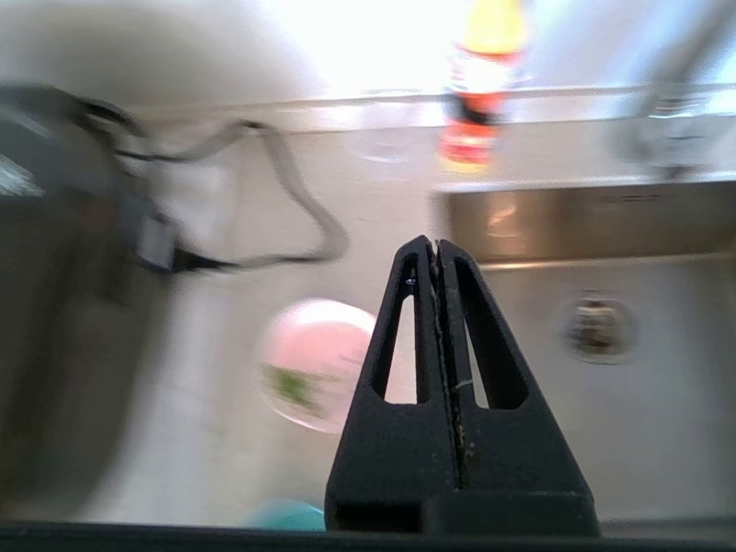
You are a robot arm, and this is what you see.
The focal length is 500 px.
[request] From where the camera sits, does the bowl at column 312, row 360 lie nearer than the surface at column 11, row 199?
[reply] nope
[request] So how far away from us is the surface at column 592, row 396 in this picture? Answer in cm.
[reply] The depth is 69.8 cm.
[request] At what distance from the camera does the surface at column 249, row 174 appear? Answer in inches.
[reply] Depth: 23.6 in.
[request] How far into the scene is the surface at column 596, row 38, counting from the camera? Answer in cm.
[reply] Close to 50.4 cm.
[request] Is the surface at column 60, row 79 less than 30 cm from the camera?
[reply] nope
